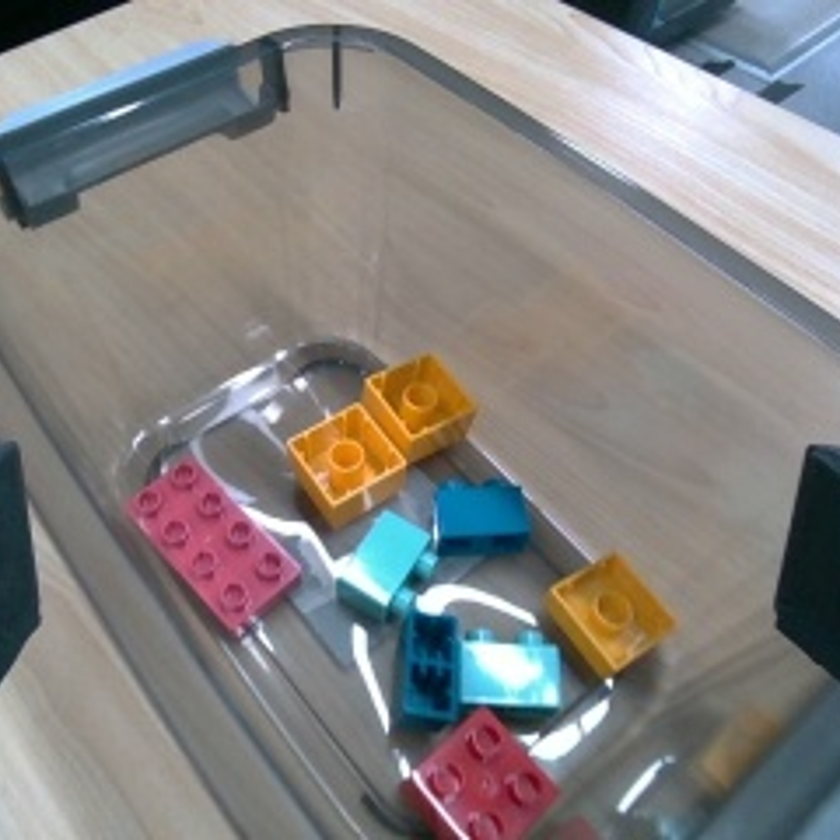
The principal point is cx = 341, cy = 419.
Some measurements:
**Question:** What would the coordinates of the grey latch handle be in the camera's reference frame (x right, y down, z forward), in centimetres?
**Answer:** -6.5, -9.1, 23.1

